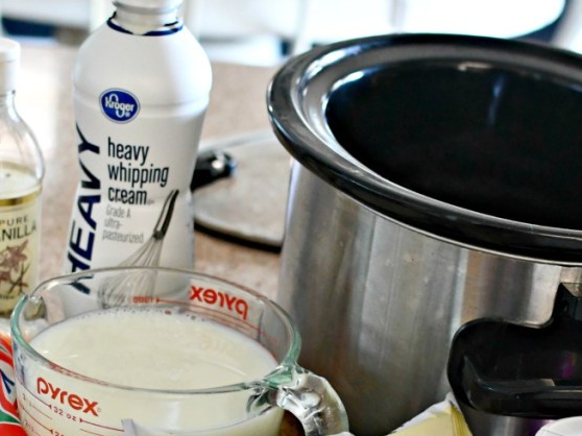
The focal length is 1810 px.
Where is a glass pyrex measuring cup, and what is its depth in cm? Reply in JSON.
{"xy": [103, 405], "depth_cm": 90.7}
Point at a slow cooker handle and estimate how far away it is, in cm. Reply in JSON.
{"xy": [559, 363], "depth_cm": 96.2}
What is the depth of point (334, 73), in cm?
108.3
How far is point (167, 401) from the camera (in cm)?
90.4
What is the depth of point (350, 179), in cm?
93.0
